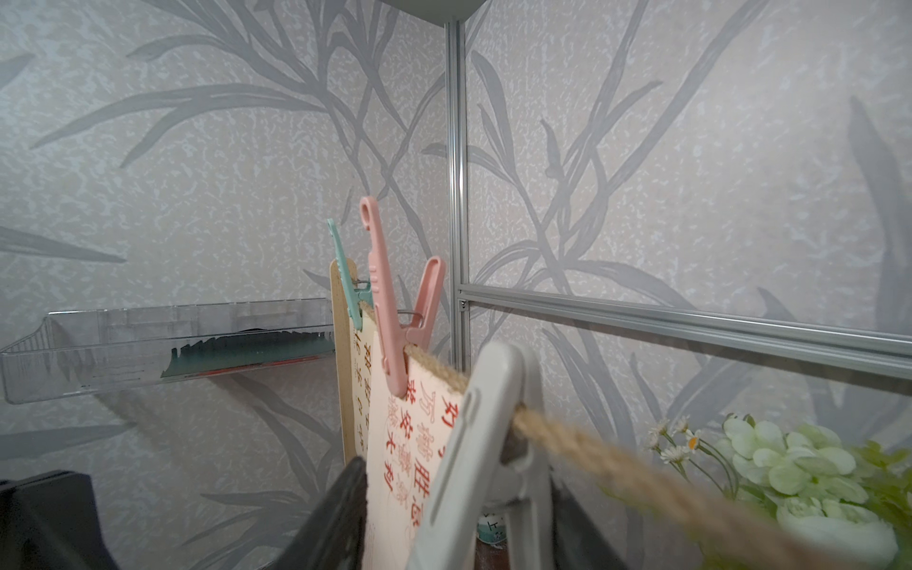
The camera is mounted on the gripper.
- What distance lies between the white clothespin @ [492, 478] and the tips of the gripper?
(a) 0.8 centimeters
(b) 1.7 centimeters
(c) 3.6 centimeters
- (c)
